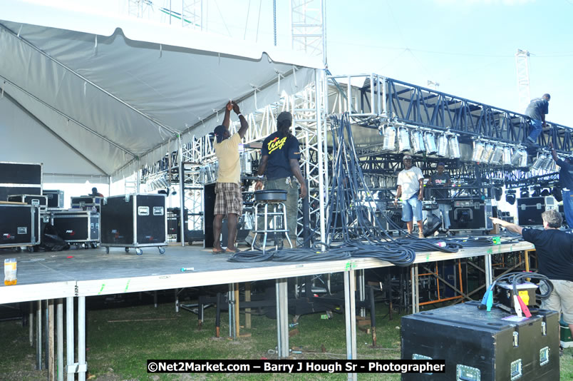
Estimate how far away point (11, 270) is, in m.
2.41
